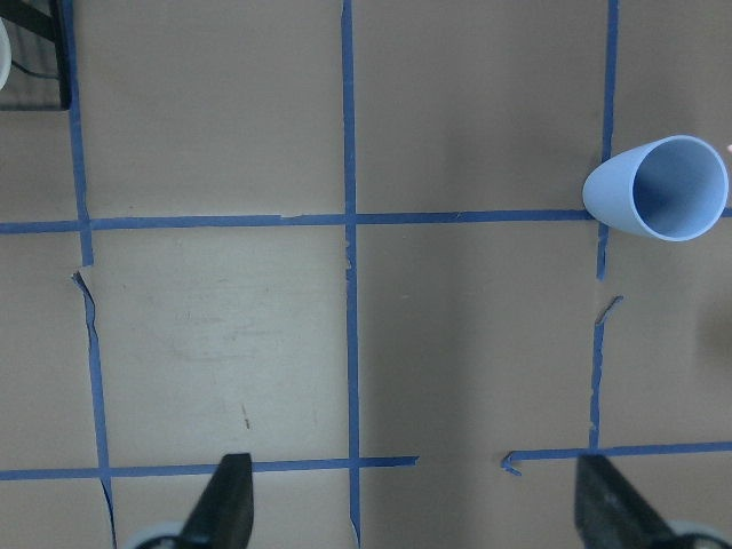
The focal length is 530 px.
The lateral and vertical move bringing the gripper in line with the cup near (661, 189) is 24.5 centimeters right and 9.9 centimeters up.
